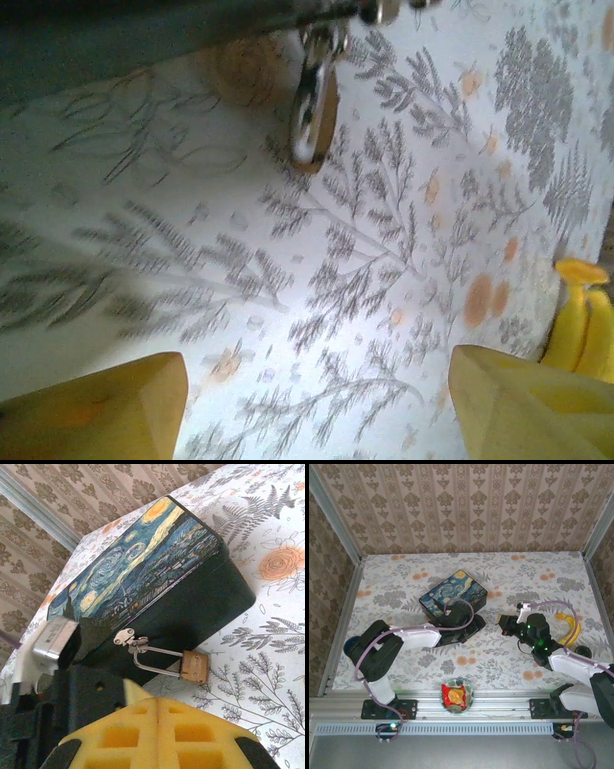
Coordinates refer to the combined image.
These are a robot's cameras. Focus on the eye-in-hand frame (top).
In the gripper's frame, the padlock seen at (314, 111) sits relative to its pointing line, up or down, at 2 in up.
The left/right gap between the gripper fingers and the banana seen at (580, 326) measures 11 in right.
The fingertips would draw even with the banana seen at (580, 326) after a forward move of 9 in.
